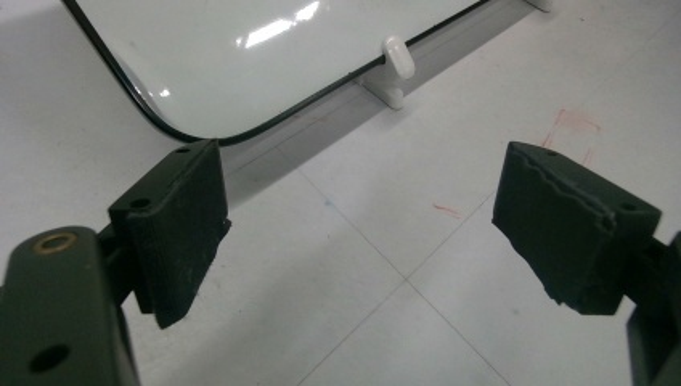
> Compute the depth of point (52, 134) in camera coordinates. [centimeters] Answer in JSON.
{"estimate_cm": 17.3}
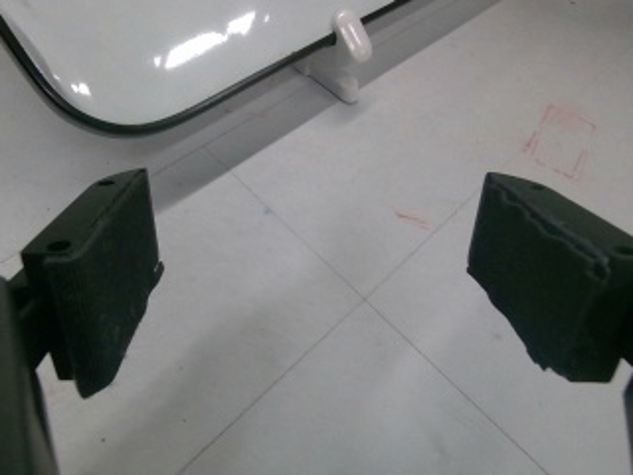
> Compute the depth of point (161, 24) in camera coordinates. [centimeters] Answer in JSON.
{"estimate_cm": 14.1}
